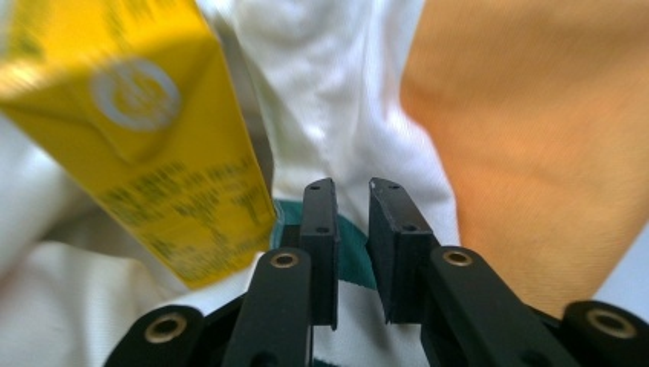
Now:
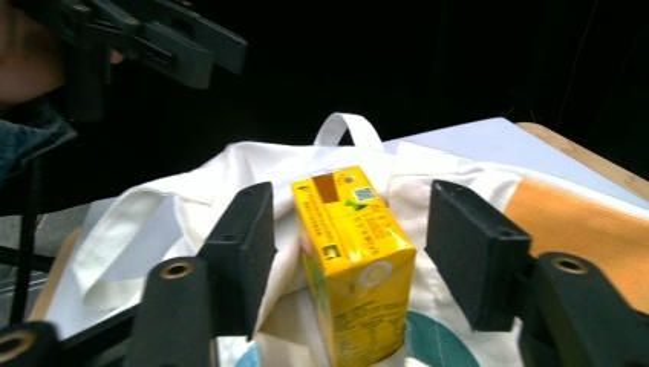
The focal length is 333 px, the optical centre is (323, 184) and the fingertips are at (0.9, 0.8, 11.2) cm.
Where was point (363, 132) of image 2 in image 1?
out of view
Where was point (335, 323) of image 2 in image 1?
[113, 210]
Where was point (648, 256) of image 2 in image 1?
[648, 58]
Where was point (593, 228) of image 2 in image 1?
[561, 26]
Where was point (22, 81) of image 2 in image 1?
out of view
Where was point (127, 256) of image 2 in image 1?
out of view
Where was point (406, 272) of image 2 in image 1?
[216, 97]
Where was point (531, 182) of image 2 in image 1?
out of view
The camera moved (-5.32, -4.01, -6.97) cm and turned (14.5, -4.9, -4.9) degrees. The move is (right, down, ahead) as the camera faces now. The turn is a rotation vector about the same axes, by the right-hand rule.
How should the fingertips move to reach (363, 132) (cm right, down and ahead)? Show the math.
In image 1: out of view, so can't triangulate
Depth ~ 30.4 cm
Right of the camera = (x - centre x) * depth / focal length = (363 - 323) * 30.4 / 333 = 3.7 cm
Down from the camera = (y - centre y) * depth / focal length = (132 - 184) * 30.4 / 333 = -4.7 cm
Offset = (right, down, depth) - fingertips = (3.7, -4.7, 30.4) - (0.9, 0.8, 11.2) = (2.8, -5.5, 19.2) cm
Would closing now pinch that exact spot? no
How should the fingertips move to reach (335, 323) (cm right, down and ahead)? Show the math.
In image 1: (113, 210)
Lens distortion: small
With the camera's turn undone = (113, 210) rotated by (-14.5, 4.9, 4.9) degrees = (138, 277)
Shift in x = 138 - 335 = -197 px
Pixels from centre = 138 - 323 = -185 px
Depth = (focal length * move right - pixels from centre * move ahead) / shift = (333 * (-5.32) - (-185) * (-6.97)) / (-197) = (-1771.56 - 1289.45) / (-197) = -3061.01 / (-197) = 15.5 cm
Right of the camera = (x - centre x) * depth / focal length = (335 - 323) * 15.5 / 333 = 0.6 cm
Down from the camera = (y - centre y) * depth / focal length = (323 - 184) * 15.5 / 333 = 6.5 cm
Offset = (right, down, depth) - fingertips = (0.6, 6.5, 15.5) - (0.9, 0.8, 11.2) = (-0.3, 5.7, 4.3) cm
Would closing now pinch that exact spot? no
